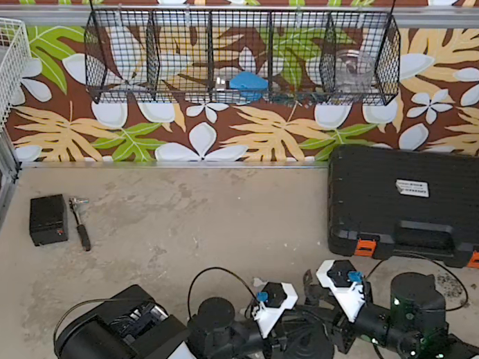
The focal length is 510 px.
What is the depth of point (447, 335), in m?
0.686
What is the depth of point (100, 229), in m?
1.114
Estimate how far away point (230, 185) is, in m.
1.203
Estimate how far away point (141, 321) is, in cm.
62.1
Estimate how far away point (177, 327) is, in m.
0.585
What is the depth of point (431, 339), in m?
0.676
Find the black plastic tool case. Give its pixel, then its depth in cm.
(411, 200), 107.6 cm
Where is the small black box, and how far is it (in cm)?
(48, 221), 107.7 cm
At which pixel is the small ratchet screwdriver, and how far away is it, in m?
(75, 203), 1.135 m
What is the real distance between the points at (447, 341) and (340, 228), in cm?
36.6
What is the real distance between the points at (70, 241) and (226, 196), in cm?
36.2
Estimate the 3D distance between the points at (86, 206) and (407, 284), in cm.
74.3
